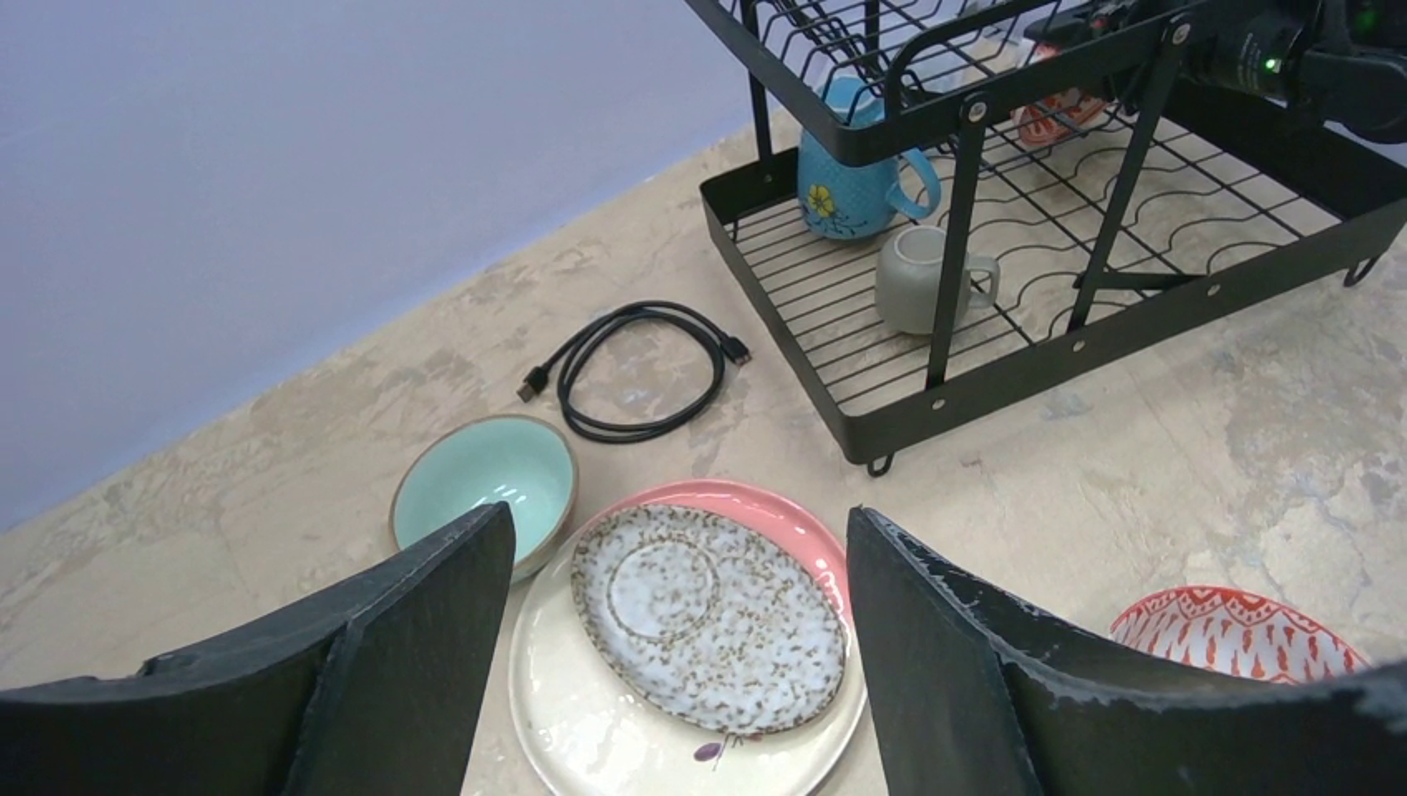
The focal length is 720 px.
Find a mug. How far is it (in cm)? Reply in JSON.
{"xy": [851, 198], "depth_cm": 55.1}
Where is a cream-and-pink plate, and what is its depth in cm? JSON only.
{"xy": [603, 742], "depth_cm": 38.4}
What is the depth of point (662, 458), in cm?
50.6
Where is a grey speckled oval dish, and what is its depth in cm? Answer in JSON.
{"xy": [710, 622], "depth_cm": 41.0}
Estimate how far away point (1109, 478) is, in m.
0.438
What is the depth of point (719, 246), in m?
0.590
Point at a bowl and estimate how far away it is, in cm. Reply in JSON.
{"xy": [500, 460], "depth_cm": 47.3}
